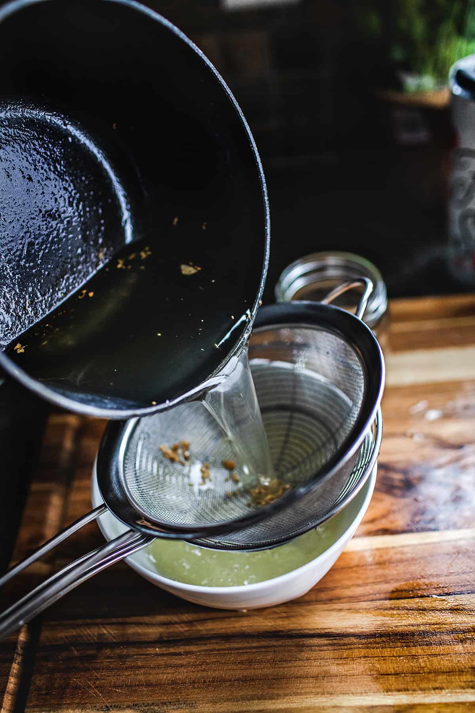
<question>How do the glass jar near column 329, row 277 and pixel column 86, row 321 compare, which is closer to the camera?</question>
<answer>pixel column 86, row 321</answer>
<question>Calculate the distance from the bowl rim near column 238, row 587 to the white ceramic bowl near column 258, row 589. I need it in meters. Round it. Digits only.</question>
<answer>0.01</answer>
<question>Measure pixel column 194, row 382 to the glass jar near column 329, row 277, straight line. I need it in meters. Round it. Digits only.</question>
<answer>0.22</answer>
<question>Depth check: which is nearer the camera, the white ceramic bowl near column 258, row 589 or the strainer mesh screen near column 291, row 426?</question>
<answer>white ceramic bowl</answer>
<question>Distance of the bowl rim near column 238, row 587 from the lens (meters)? Round it. Digits only.</question>
<answer>0.48</answer>
<question>What is the Euclidean distance between the strainer mesh screen near column 291, row 426 and pixel column 409, row 340 (meters)? Round it. Digits only.</question>
<answer>0.12</answer>
<question>Depth estimate for pixel column 434, row 17, please. I need it in meters. Round it. Digits only.</question>
<answer>0.70</answer>
<question>Say which is more distant from the camera: pixel column 409, row 340 or pixel column 194, row 382.</question>
<answer>pixel column 409, row 340</answer>
